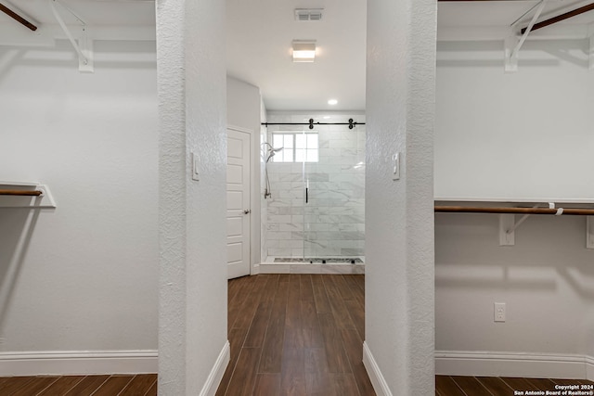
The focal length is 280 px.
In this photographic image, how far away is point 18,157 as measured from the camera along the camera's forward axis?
1.75 metres

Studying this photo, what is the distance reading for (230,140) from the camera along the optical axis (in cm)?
374

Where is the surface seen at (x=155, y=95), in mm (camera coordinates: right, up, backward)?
(-893, 644, -1767)

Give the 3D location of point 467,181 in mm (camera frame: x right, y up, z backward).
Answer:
(1083, 106, -1779)

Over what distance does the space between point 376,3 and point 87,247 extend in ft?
7.44

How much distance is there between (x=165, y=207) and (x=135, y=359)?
1258 mm

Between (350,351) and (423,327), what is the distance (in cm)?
103

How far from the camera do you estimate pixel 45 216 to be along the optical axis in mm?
1758

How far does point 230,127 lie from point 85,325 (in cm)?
267

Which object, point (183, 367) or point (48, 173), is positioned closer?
point (183, 367)

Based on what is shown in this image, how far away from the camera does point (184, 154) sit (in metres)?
1.13

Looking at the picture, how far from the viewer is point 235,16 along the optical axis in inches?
91.5

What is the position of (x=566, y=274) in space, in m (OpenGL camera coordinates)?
(1.67, -0.47, -1.73)

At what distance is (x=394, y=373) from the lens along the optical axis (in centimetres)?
125

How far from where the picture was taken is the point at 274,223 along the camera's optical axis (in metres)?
4.58

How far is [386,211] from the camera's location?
4.53 ft

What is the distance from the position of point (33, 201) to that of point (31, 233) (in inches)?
7.9

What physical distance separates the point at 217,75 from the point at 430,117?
1.16 m

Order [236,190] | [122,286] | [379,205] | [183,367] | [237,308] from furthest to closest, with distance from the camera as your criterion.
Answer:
[236,190], [237,308], [122,286], [379,205], [183,367]

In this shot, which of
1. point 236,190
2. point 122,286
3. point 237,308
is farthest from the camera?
point 236,190

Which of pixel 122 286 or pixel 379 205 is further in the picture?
pixel 122 286

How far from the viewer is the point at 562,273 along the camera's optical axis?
5.69ft

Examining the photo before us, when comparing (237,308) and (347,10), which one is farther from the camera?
(237,308)
